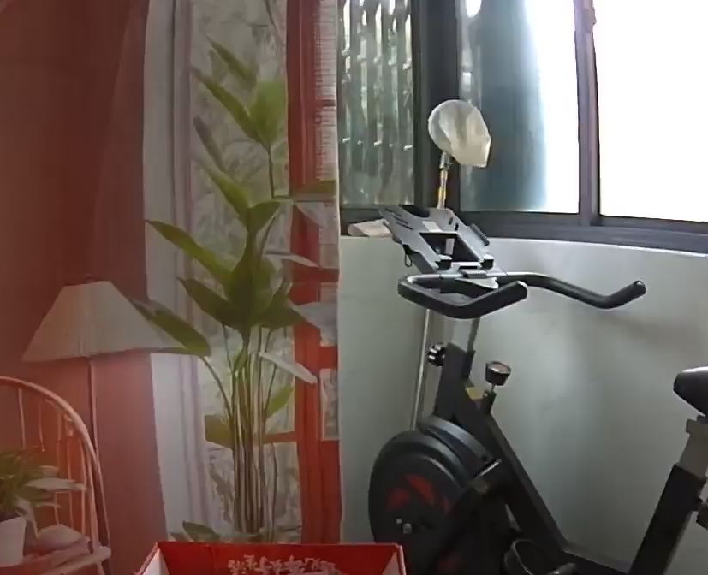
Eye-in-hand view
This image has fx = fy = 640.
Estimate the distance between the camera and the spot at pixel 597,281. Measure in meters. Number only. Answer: 1.41
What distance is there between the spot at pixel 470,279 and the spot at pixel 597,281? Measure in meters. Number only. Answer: 0.32
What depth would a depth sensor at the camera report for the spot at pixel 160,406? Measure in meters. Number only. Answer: 1.09
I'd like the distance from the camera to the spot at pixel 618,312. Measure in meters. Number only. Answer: 1.36
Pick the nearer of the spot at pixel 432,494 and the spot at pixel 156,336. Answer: spot at pixel 156,336
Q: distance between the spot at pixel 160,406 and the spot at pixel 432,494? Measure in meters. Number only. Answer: 0.69
